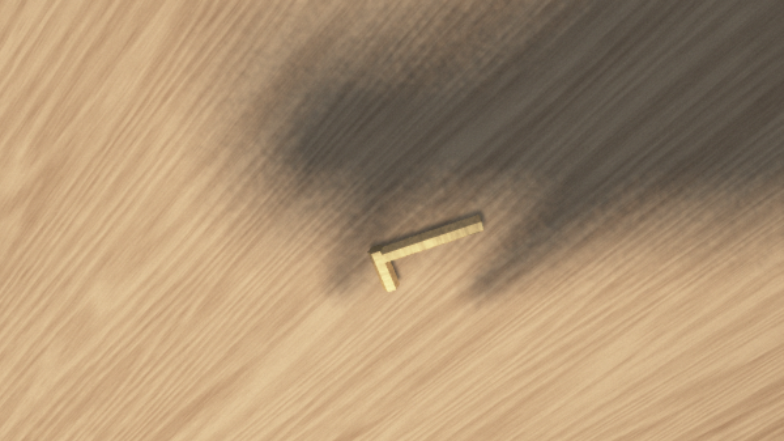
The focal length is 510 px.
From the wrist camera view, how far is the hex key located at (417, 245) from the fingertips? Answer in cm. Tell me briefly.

6 centimeters, roughly.

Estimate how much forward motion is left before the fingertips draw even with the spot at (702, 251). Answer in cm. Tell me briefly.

Estimated 5 centimeters.

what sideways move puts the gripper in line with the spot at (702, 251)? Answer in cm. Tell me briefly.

Roughly 10 centimeters right for the spot at (702, 251).

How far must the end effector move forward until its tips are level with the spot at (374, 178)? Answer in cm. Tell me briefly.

Still 5 centimeters.

